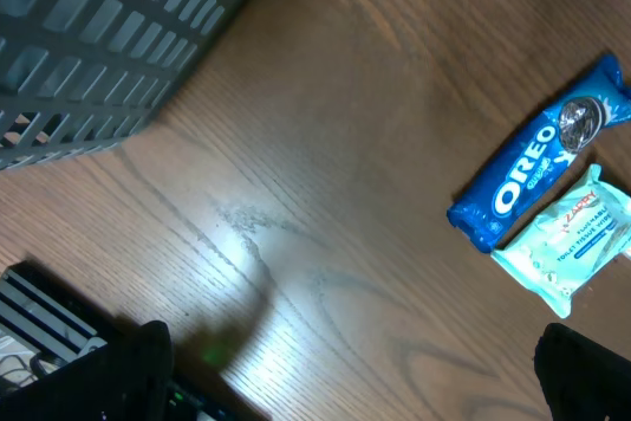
Q1. Is the gripper going to be short of the green packet located at 593,224 even after moving 10 centimetres in the direction it points?
A1. Yes

Q2. How far sideways must you move the gripper to be aligned with the green packet located at 593,224? Tell me briefly.
A2. Looks like 20.5 centimetres to the right.

